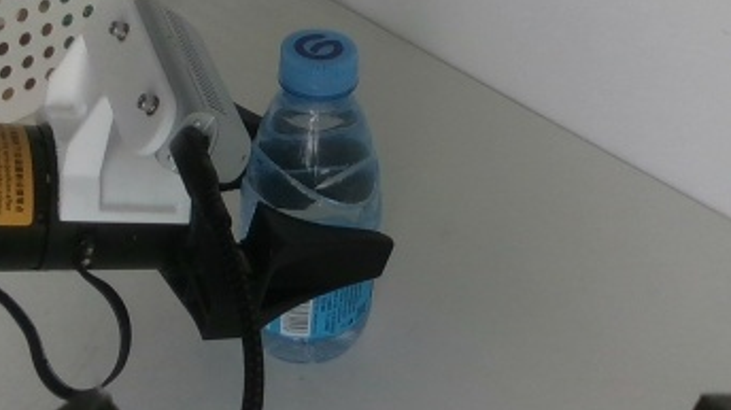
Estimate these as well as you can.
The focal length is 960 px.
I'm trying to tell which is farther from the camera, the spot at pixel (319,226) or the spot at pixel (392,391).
The spot at pixel (392,391) is the more distant one.

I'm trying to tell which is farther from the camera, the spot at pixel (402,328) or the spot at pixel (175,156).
The spot at pixel (402,328) is the more distant one.

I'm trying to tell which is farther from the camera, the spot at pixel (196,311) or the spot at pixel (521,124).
The spot at pixel (521,124) is the more distant one.

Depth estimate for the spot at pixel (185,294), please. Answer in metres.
It's roughly 0.356 m from the lens.

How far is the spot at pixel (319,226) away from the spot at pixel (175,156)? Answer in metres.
About 0.101 m, straight-line.

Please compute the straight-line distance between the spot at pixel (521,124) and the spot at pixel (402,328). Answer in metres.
approx 0.219 m

